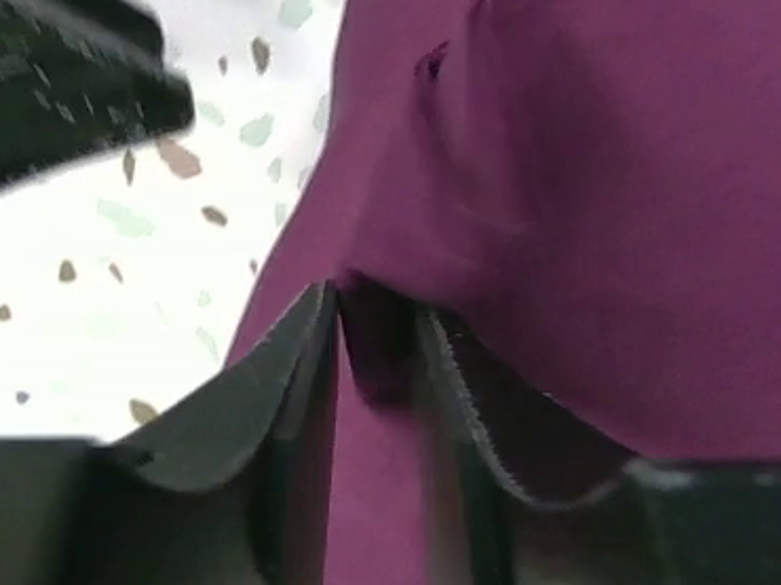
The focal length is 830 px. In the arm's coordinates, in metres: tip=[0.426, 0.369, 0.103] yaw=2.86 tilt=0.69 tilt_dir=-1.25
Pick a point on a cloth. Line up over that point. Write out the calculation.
Cloth: at (684, 104)
Spot straight below the gripper: (401, 275)
Gap right in the image: about 0.045 m
Gap up in the image: about 0.031 m
Image right, in the arm's axes = (cos(yaw), sin(yaw)) = (cos(2.86), sin(2.86)) = (-0.961, 0.278)
Image up, in the arm's axes = (-sin(yaw), cos(yaw)) = (-0.278, -0.961)
Move = gap right * image right + gap up * image up = 0.045 * (-0.961, 0.278) + 0.031 * (-0.278, -0.961) = (-0.052, -0.017) m
Target = tip + move = (0.426, 0.369) + (-0.052, -0.017) = (0.374, 0.352) m
Distance to move = sqrt((-0.052)^2 + (-0.017)^2) = 0.055 m
Lined up before moving (within 0.02 m)? 0.055 >= 0.02, so no
